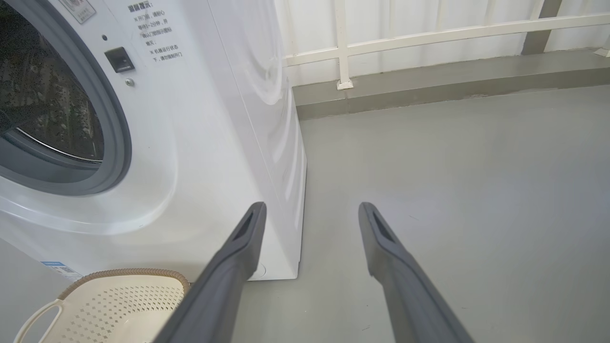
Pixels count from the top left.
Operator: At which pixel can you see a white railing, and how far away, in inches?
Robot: (429, 36), 35.8 inches
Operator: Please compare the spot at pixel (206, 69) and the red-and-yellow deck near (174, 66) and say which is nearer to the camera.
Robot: not in this picture
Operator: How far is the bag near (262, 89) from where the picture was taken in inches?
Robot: no bag in this image
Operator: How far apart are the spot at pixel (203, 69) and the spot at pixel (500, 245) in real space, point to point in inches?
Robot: 23.6 inches
